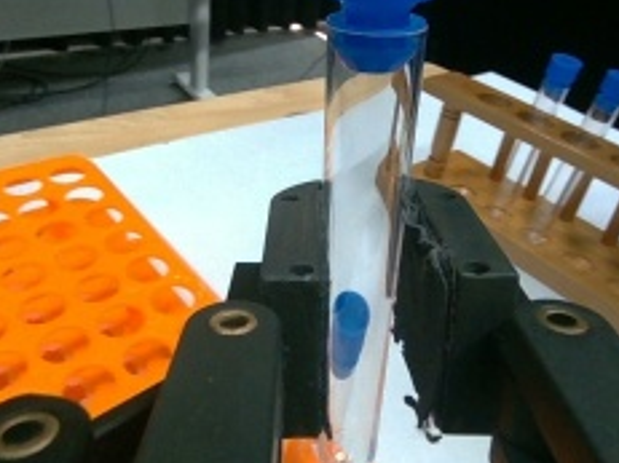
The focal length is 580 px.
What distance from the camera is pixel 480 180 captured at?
0.420m

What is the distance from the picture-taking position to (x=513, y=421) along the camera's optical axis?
76mm

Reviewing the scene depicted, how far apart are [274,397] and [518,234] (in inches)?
13.47

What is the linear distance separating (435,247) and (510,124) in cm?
28.6

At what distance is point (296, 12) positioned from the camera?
2.527 metres

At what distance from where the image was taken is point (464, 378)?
0.266ft

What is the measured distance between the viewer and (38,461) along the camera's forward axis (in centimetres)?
5.5

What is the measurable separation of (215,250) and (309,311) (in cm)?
27.1

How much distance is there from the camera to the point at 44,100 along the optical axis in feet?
5.903

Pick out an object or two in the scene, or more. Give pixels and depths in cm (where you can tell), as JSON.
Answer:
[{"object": "clear tube", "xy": [365, 239]}, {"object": "orange rack", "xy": [9, 319], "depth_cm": 22.3}]

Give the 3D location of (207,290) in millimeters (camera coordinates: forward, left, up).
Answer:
(249, 43, -25)

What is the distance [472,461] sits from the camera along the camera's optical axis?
9.98 inches

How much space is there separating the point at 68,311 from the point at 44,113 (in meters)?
1.698

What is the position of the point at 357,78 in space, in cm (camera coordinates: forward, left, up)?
(7.1, -0.6, 1.9)

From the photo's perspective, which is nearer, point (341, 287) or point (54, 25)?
point (341, 287)

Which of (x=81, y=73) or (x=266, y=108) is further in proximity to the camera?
(x=81, y=73)

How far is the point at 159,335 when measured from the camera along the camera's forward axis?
22.5cm

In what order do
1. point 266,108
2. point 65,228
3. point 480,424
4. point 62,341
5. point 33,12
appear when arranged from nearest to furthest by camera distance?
point 480,424
point 62,341
point 65,228
point 266,108
point 33,12
